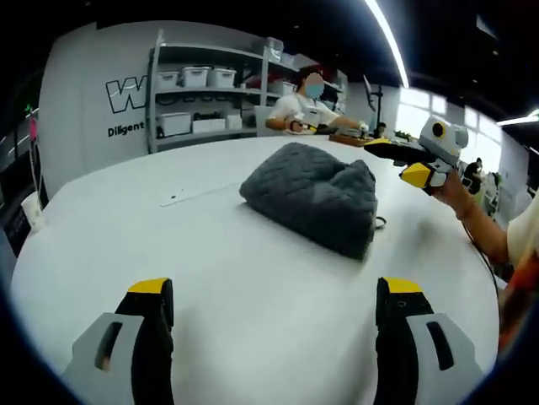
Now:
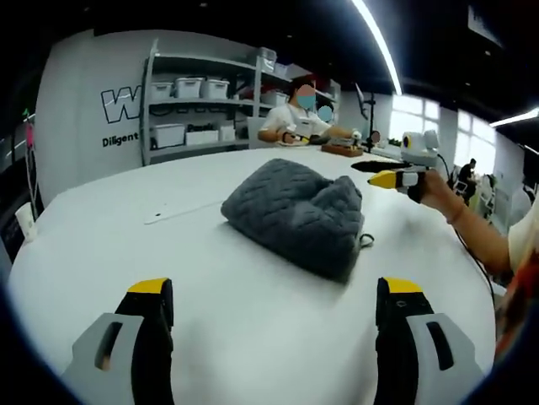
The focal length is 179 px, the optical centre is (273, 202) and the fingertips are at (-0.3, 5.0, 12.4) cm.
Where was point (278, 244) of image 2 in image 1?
[299, 222]
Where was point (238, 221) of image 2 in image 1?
[258, 201]
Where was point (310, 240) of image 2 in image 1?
[330, 218]
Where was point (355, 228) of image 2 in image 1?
[372, 207]
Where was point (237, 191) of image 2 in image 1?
[256, 172]
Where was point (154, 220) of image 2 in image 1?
[170, 203]
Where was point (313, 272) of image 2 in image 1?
[333, 249]
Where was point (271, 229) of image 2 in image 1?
[292, 208]
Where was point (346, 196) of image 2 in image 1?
[363, 178]
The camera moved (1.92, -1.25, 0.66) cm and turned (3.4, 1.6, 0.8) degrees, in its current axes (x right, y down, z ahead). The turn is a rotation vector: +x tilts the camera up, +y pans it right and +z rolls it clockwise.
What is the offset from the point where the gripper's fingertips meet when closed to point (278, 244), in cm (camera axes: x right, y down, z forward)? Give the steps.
Match in image 1: (299, 222)
Lens distortion: too large to triangulate
Depth ≈ 21.6 cm
Right of the camera = (x − centre x) × depth ÷ focal length = (278 − 273) × 21.6 ÷ 179 = 0.6 cm
Down from the camera = (y − centre y) × depth ÷ focal length = (244 − 202) × 21.6 ÷ 179 = 5.1 cm
Offset = (right, down, depth) − fingertips = (0.6, 5.1, 21.6) − (-0.3, 5.0, 12.4) = (0.9, 0.1, 9.2) cm
Would closing now pinch that exact spot? no
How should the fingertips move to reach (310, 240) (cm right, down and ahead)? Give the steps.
Match in image 1: (330, 218)
Lens distortion: too large to triangulate
Depth ≈ 19.0 cm
Right of the camera ≈ 4.1 cm
Down from the camera ≈ 4.2 cm
Offset = (right, down, depth) − fingertips = (4.1, 4.2, 19.0) − (-0.3, 5.0, 12.4) = (4.4, -0.8, 6.6) cm
Would closing now pinch that exact spot? no
